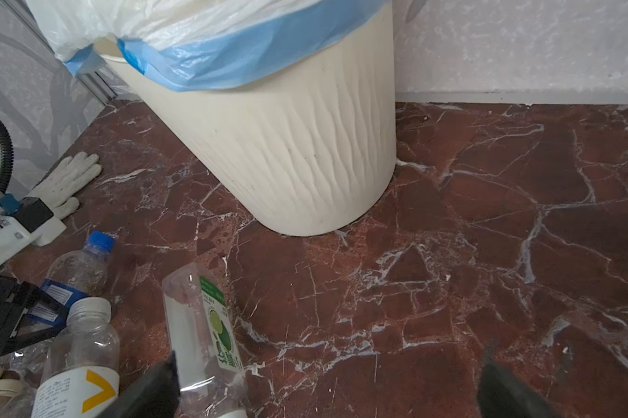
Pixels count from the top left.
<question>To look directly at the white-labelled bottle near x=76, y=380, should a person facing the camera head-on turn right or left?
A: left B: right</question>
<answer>B</answer>
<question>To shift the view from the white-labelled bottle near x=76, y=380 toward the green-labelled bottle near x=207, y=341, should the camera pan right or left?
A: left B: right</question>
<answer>B</answer>
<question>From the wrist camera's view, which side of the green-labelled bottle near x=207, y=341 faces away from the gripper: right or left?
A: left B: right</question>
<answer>A</answer>
